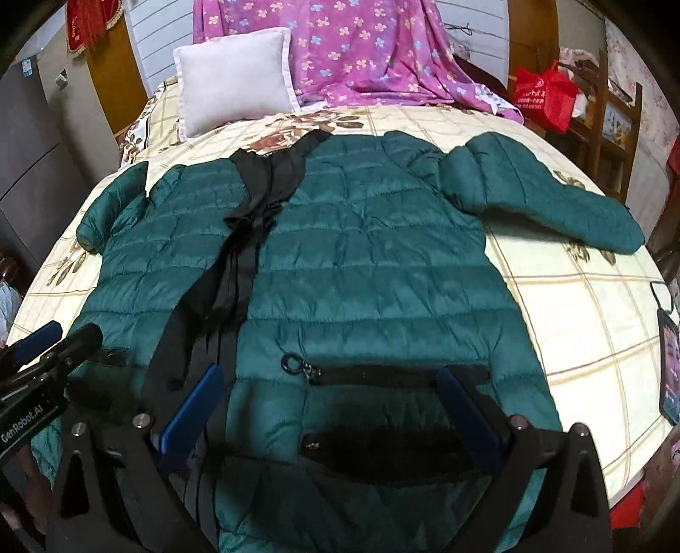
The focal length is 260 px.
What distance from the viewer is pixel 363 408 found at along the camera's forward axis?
13.0cm

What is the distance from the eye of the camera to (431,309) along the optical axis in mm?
163

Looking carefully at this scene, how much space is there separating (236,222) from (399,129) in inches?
15.88

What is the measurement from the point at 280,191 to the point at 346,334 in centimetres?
18.9

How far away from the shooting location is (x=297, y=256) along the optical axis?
0.688 feet

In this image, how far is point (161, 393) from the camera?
13.3 centimetres

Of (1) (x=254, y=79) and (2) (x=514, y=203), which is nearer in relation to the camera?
(2) (x=514, y=203)

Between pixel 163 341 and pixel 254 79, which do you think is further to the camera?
pixel 254 79

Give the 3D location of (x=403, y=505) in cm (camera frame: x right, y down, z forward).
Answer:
(3.6, 10.5, 9.1)

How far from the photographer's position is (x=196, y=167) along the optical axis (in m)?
0.365

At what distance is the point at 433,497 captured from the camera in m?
0.091

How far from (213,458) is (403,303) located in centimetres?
15.3

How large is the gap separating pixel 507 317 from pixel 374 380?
0.337ft

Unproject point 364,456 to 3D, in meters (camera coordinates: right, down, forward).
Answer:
(0.018, 0.085, 0.113)

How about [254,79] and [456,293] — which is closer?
[456,293]

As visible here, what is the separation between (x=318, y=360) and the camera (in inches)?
5.96

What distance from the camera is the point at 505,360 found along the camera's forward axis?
0.132 m
